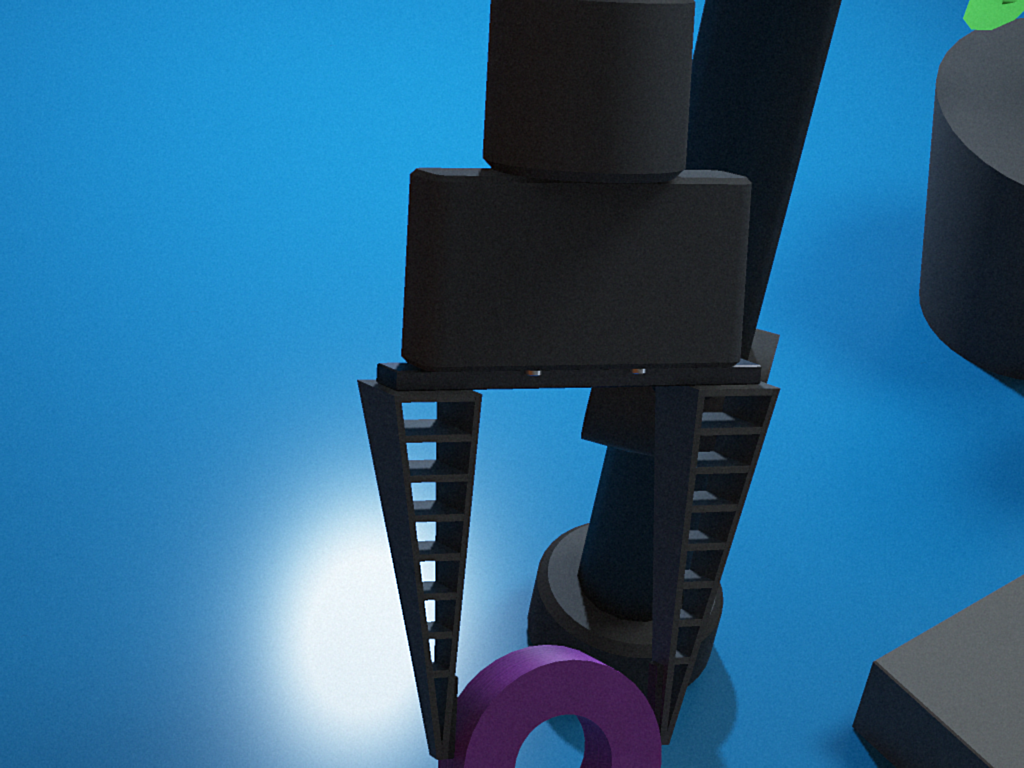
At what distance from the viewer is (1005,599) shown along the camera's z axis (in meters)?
1.513

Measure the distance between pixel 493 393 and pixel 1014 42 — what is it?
297mm

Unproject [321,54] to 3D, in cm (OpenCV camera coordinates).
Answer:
(-9.6, -16.5, 178.5)

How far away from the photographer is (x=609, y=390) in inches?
54.91

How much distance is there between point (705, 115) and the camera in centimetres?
127.0

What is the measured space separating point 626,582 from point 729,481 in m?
0.396

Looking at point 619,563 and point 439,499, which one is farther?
point 619,563

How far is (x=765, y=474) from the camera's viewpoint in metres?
1.609

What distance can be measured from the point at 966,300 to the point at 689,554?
10.37 inches

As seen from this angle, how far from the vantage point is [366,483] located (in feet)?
5.141

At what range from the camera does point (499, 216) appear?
101.8 centimetres

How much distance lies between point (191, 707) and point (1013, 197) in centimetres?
43.9

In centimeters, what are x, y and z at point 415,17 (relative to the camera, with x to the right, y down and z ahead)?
(-4.9, -18.7, 181.9)

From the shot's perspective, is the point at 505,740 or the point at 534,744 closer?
the point at 505,740

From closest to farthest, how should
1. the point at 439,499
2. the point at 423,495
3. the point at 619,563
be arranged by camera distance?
the point at 439,499
the point at 619,563
the point at 423,495

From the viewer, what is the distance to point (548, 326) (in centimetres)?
103.0

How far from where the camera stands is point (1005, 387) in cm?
167.8

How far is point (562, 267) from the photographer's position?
102.9 cm

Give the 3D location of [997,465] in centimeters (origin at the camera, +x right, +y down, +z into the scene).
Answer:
(22.3, 3.7, 163.7)

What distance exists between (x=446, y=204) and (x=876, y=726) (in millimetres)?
545

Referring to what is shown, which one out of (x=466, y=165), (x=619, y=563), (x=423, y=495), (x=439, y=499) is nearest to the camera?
(x=439, y=499)

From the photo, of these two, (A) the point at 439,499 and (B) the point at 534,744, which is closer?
(A) the point at 439,499

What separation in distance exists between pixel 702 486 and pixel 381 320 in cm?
26.2
